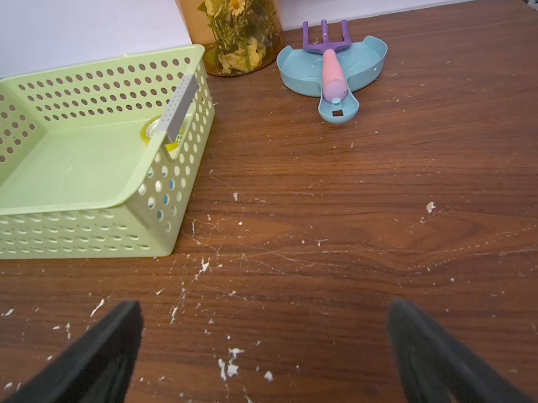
Does the TCP fall short of the light green storage box @ column 64, row 187 after 13 centimeters along its heading?
A) Yes
B) No
A

My fingers vs the light green storage box @ column 64, row 187: how far apart, left to right?
A) right 23.7 centimeters
B) left 23.7 centimeters
B

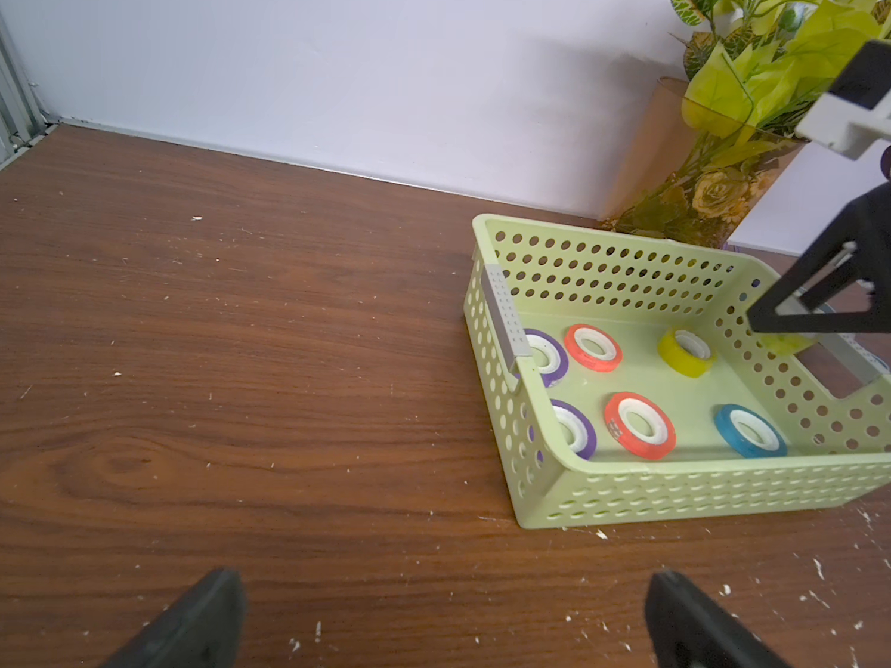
Does the TCP fall short of the yellow roll @ column 686, row 353 after 12 centimeters along its heading?
A) Yes
B) No
A

My fingers vs the yellow roll @ column 686, row 353: how far apart, left to right?
A) right 22.2 centimeters
B) left 22.2 centimeters
A

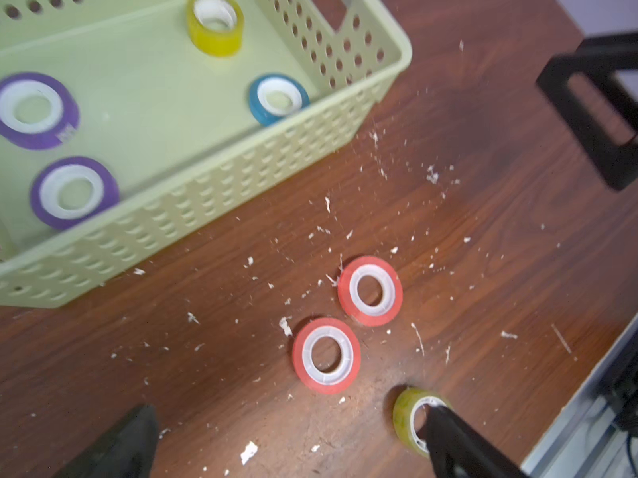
Does the TCP fall short of the yellow roll @ column 219, row 44 after 10 centimeters along its heading?
A) Yes
B) No
A

My fingers vs the blue roll @ column 270, row 83: how far apart, left to right?
A) right 2.1 centimeters
B) left 2.1 centimeters
B

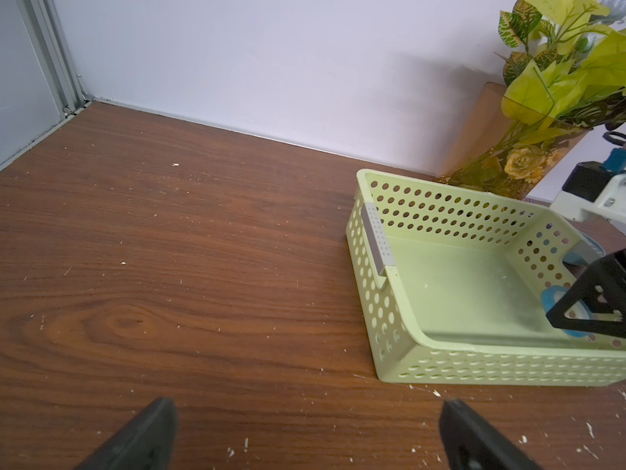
Does the TCP fall short of the light green perforated plastic basket @ column 459, row 325 after 9.7 centimeters along its heading?
A) No
B) Yes
B

My fingers vs the light green perforated plastic basket @ column 459, row 325: how far apart, left to right?
A) left 16.8 centimeters
B) right 16.8 centimeters
B

